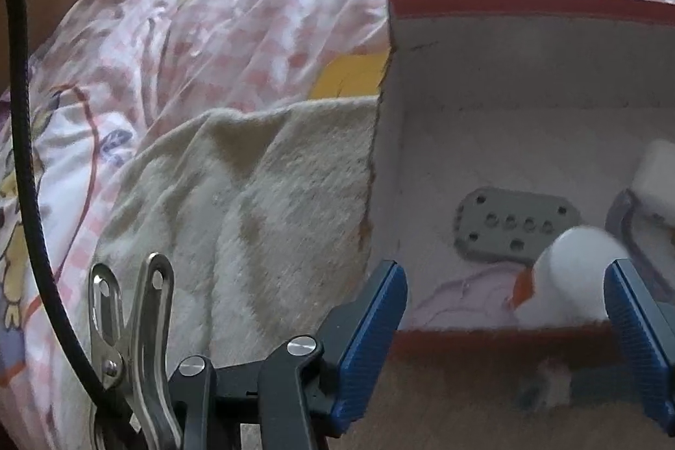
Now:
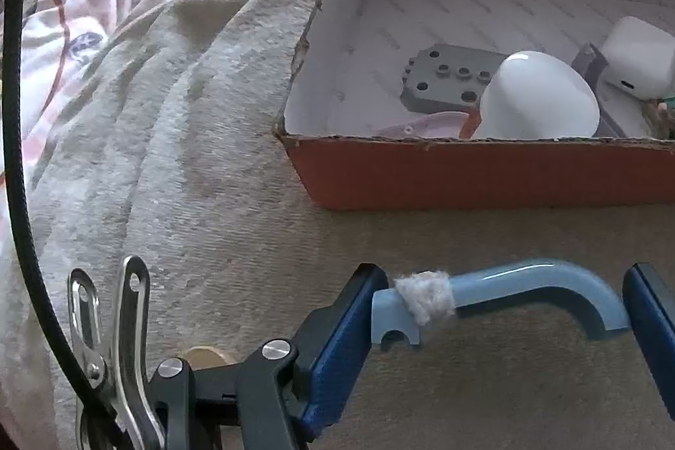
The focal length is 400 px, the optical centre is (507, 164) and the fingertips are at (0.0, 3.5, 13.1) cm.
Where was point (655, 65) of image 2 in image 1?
out of view
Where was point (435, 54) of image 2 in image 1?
[481, 199]
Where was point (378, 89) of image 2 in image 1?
[431, 235]
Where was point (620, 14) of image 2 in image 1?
[649, 134]
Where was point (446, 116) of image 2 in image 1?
[498, 268]
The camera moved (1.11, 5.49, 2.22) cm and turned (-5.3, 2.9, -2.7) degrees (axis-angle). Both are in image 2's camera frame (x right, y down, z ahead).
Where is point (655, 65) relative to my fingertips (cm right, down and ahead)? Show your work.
Match in image 1: out of view, so can't triangulate
Depth: about 19.6 cm
Right of the camera: about 7.7 cm
Down from the camera: about -5.2 cm
Offset = (right, down, depth) - fingertips = (7.7, -5.2, 19.6) - (0.0, 3.5, 13.1) = (7.7, -8.7, 6.5) cm
Between the fingers? no
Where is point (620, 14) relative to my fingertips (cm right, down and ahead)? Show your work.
Match in image 1: (649, 134)
Lens distortion: too large to triangulate
Depth: about 25.3 cm
Right of the camera: about 7.7 cm
Down from the camera: about -10.2 cm
Offset = (right, down, depth) - fingertips = (7.7, -10.2, 25.3) - (0.0, 3.5, 13.1) = (7.7, -13.7, 12.2) cm
Between the fingers? no
